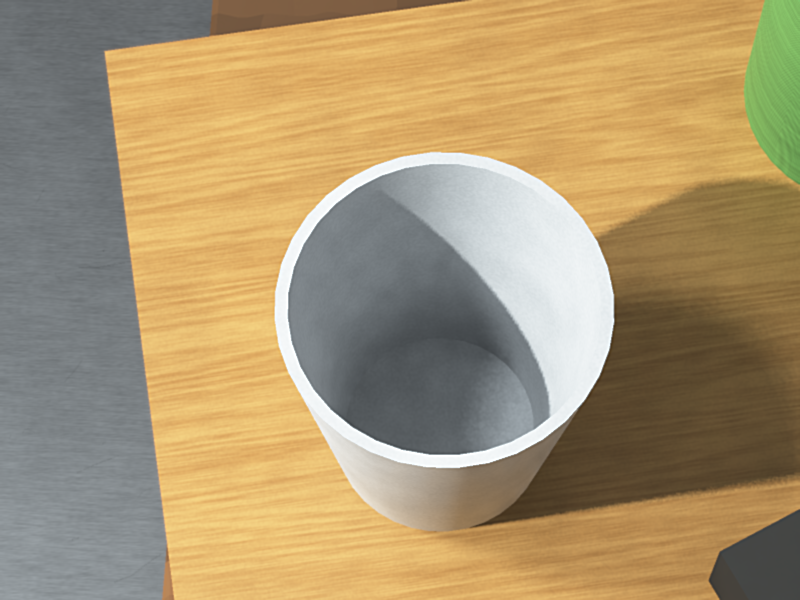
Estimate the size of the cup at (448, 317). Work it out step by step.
Actual size ≈ 8.9 cm
Edges: (367, 170), (535, 474)
Apparent size = √((535 − 367)² + (474 − 170)²) = 347 px
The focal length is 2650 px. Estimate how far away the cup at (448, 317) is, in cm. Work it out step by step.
Depth = focal length × actual size ÷ apparent size = 2650 × 8.9 ÷ 347 = 68.0 cm
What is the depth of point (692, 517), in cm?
70.5
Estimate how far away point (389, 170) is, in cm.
64.3
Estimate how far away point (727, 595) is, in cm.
68.7
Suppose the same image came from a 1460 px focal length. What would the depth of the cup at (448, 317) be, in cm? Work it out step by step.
Depth = focal length × actual size ÷ apparent size = 1460 × 8.9 ÷ 347 = 37.4 cm
